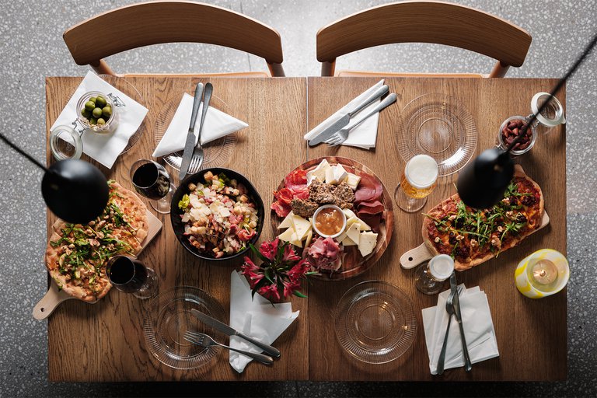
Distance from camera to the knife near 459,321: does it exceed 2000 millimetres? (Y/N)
N

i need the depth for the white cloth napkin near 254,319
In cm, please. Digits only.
147.7

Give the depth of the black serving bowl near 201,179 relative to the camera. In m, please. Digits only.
1.450

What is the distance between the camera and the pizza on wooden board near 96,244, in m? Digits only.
1.466

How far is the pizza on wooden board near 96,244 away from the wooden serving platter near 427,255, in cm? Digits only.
81.4

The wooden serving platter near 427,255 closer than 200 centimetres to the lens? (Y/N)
Y

